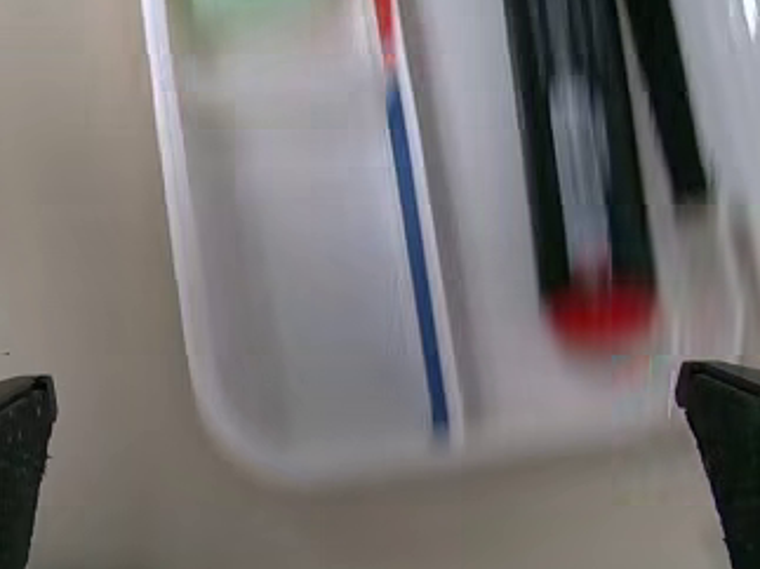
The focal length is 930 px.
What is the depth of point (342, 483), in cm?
15.6
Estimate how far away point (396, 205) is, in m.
0.168
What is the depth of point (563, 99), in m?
0.157
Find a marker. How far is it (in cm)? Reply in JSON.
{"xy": [589, 224], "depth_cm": 15.6}
